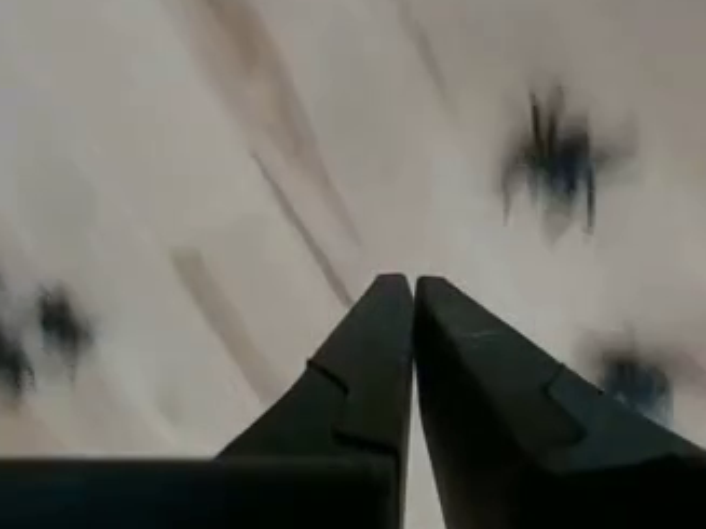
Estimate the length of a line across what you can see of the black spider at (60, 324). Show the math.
Actual size ~ 2.4 cm
Opposite edges: (39, 294), (81, 354)
Apparent size = sqrt((81 - 39)**2 + (354 - 294)**2) = 73 px
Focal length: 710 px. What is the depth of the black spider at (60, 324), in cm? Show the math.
Depth = focal length * actual size / apparent size = 710 * 2.4 / 73 = 23.3 cm
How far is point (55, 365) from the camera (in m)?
0.240
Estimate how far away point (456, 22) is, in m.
0.164
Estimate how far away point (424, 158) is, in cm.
17.7
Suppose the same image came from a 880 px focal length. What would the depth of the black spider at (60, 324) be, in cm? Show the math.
Depth = focal length * actual size / apparent size = 880 * 2.4 / 73 = 28.9 cm
